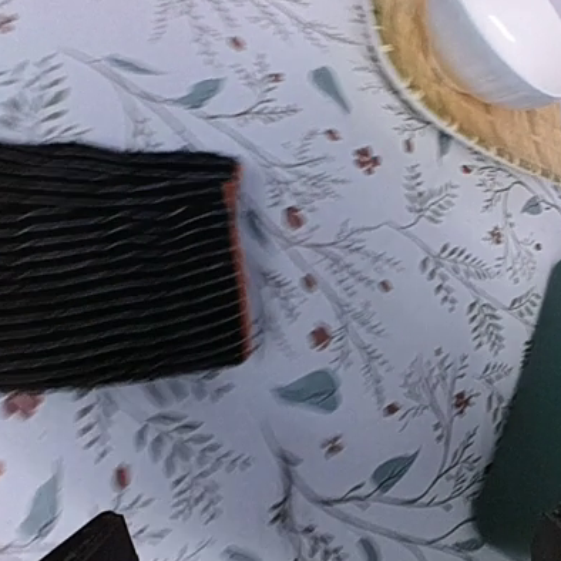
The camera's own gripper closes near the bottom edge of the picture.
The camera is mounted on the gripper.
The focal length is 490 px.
Q: What's the left-right and up-down distance between where the gripper is pointing and the striped cloth located at (33, 268)?
(A) left 4.0 in / up 1.3 in (B) right 4.0 in / up 1.3 in (C) left 4.0 in / down 1.3 in (D) right 4.0 in / down 1.3 in
A: (A)
Q: distance from camera to the striped cloth located at (33, 268)?
(A) 1.6 in (B) 10.6 in (C) 5.6 in (D) 3.0 in
A: (C)
